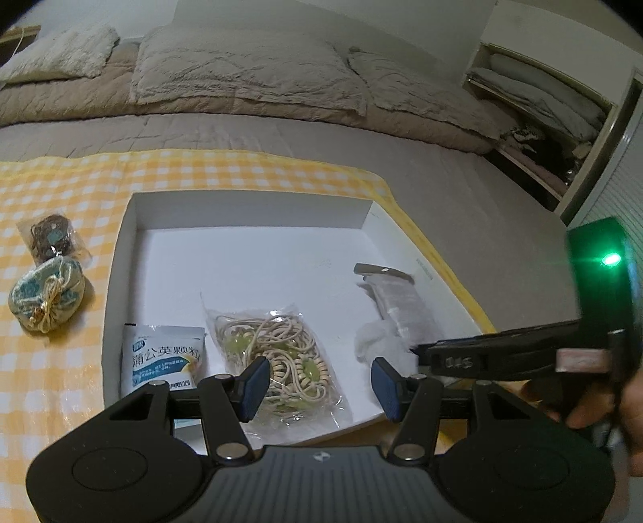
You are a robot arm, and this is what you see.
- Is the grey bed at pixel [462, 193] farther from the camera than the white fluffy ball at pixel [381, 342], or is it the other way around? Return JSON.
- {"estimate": "grey bed"}
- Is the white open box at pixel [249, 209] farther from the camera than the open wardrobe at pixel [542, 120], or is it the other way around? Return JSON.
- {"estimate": "open wardrobe"}
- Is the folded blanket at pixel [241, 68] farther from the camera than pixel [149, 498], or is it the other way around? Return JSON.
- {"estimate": "folded blanket at pixel [241, 68]"}
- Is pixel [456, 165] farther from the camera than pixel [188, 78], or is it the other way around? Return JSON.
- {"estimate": "pixel [456, 165]"}
